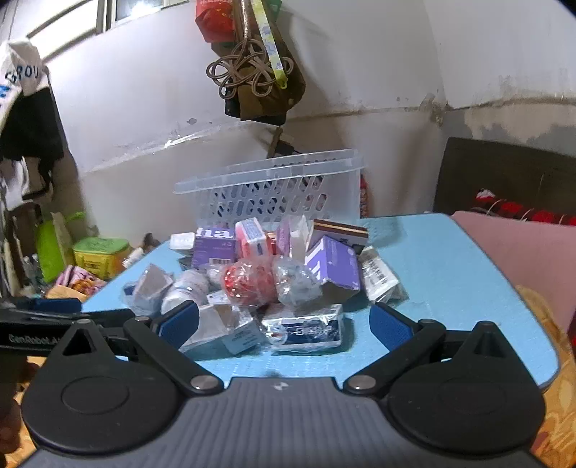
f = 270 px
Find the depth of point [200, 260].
11.8 in
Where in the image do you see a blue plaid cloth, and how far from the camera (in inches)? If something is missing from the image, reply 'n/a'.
n/a
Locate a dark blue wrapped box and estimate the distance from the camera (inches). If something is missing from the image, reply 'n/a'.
[306, 331], 7.8 in
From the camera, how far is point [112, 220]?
42.4 in
